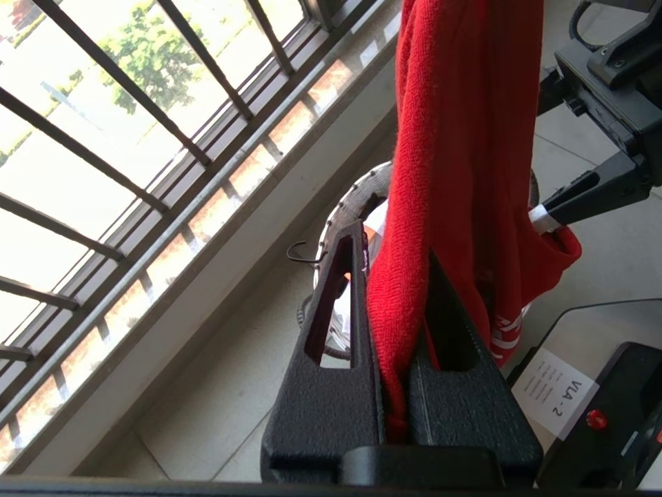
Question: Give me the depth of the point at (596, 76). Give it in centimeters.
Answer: The point at (596, 76) sits 26.4 centimeters from the camera.

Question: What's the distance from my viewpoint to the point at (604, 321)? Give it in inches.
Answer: The depth of the point at (604, 321) is 27.1 inches.

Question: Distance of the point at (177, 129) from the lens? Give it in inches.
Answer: The camera is separated from the point at (177, 129) by 32.3 inches.

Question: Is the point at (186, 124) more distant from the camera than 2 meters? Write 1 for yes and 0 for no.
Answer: 0

